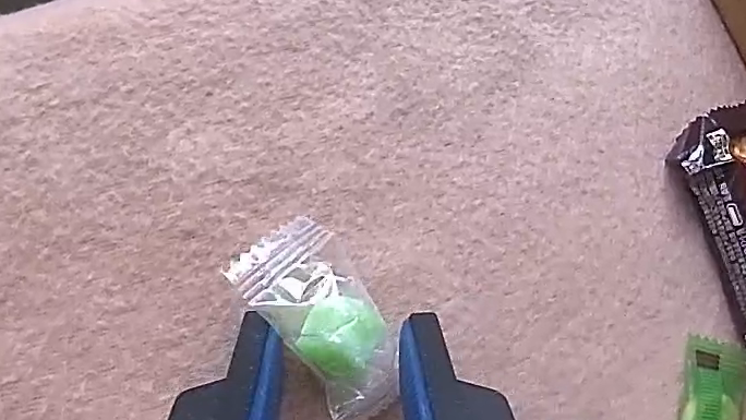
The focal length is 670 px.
Is the breadth of the green candy smaller than 0.03 m? True or false? true
